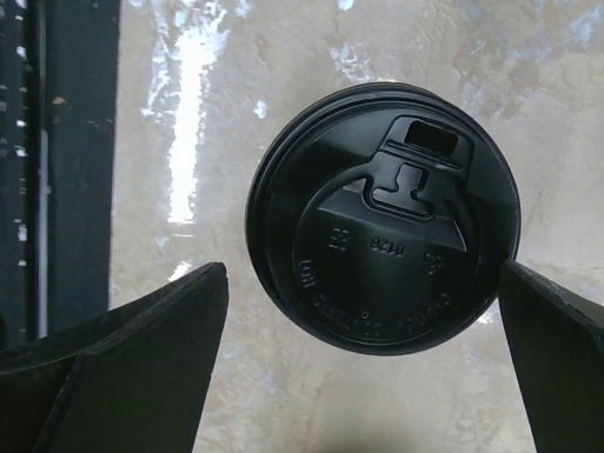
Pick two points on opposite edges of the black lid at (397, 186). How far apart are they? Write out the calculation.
Real size ≈ 8.3 cm
Edge pixels: (327, 340), (438, 97)
Size in pixels = √((438 − 327)² + (340 − 97)²) = 267 px
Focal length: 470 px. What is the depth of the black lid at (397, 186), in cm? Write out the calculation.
Depth = focal length × real size ÷ size in pixels = 470 × 8.3 ÷ 267 = 14.6 cm
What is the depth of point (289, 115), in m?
0.245
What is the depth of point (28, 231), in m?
0.239
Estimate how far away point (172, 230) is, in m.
0.251
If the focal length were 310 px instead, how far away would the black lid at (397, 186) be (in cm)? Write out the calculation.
Depth = focal length × real size ÷ size in pixels = 310 × 8.3 ÷ 267 = 9.6 cm
